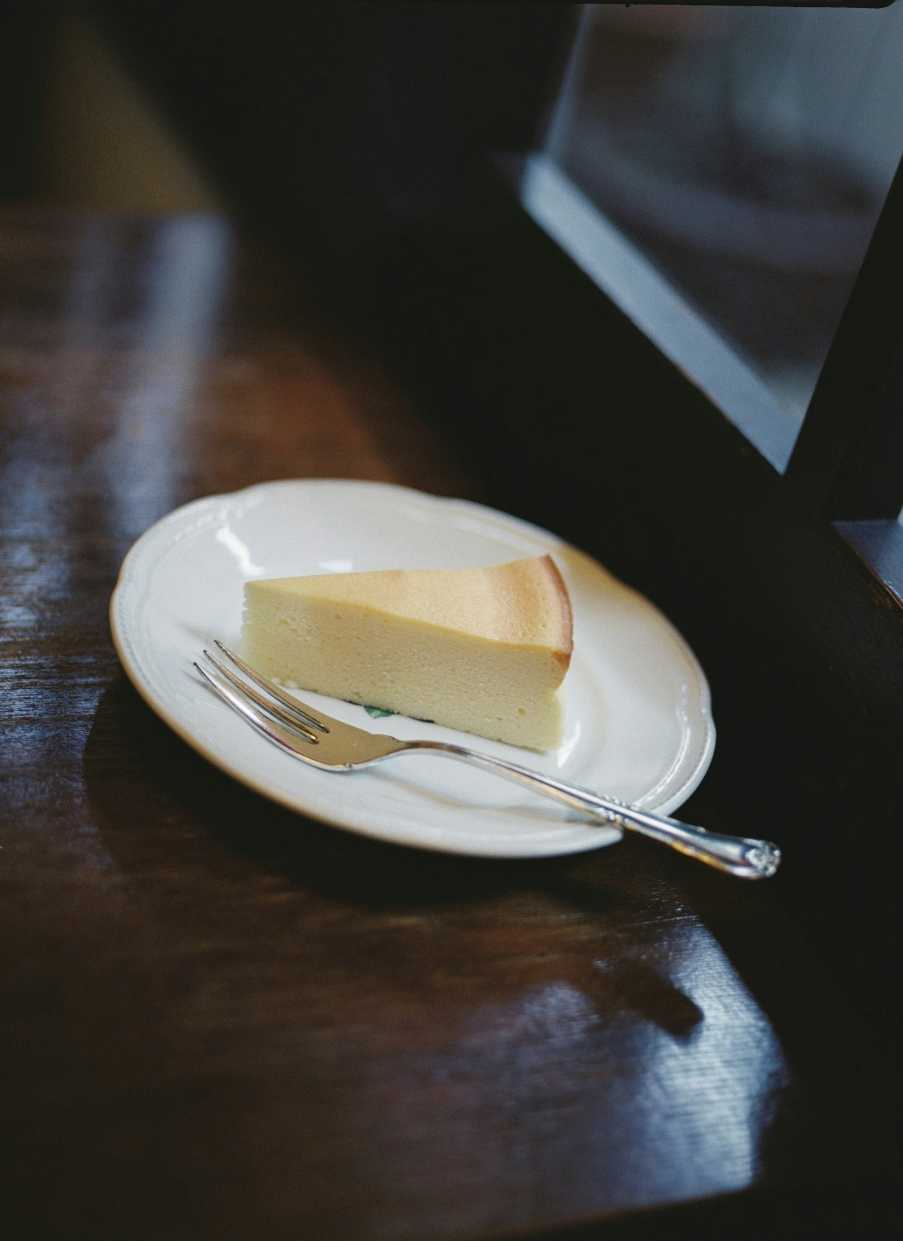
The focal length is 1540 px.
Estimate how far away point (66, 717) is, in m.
0.46
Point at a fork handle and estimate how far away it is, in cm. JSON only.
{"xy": [629, 815], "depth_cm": 41.9}
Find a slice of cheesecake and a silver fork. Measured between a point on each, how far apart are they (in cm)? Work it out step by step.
Slice of cheesecake: at (424, 643), depth ≈ 47.1 cm
Silver fork: at (379, 746), depth ≈ 44.1 cm
Gap in the image plane ≈ 3.1 cm
Depth gap = 47.1 - 44.1 = 3.0 cm
Straight-line distance = √(gap in the image plane² + depth gap²) = √(3.1² + 3.0²) = 4.3 cm
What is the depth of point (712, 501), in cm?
52.9
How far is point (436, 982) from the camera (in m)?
0.40
